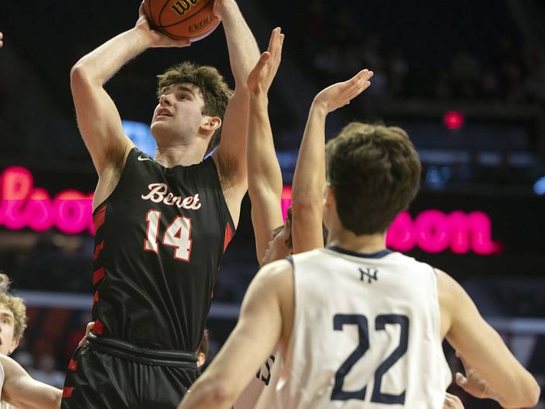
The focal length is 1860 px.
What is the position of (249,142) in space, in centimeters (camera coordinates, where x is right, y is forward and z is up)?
(-9, 725, 24)

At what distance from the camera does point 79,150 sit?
1079 inches

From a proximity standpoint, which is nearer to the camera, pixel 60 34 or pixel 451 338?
pixel 451 338

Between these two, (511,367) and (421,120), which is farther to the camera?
(421,120)

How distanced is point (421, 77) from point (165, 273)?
25.7 meters

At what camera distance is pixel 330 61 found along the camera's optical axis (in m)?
31.9

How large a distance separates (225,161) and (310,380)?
2.94 metres

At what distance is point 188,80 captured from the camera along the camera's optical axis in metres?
7.84

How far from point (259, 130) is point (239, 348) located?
263 centimetres

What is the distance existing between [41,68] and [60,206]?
849 cm

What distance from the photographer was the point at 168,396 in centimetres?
667

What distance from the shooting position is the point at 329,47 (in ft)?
108

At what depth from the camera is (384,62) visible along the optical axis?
32.5 metres

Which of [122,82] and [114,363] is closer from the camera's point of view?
[114,363]

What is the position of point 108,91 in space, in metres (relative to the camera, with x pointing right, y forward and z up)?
(-2.53, 28.66, 1.74)

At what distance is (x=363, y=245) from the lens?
5061 millimetres

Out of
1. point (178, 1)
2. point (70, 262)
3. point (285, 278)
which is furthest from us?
point (70, 262)

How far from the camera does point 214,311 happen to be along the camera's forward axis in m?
27.9

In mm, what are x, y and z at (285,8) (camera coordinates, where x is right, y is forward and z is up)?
(251, 35780, 3776)

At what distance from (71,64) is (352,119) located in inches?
197

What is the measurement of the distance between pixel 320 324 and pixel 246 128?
9.51 feet

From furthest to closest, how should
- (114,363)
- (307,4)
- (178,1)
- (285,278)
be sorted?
(307,4), (178,1), (114,363), (285,278)

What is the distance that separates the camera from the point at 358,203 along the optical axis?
16.3 feet
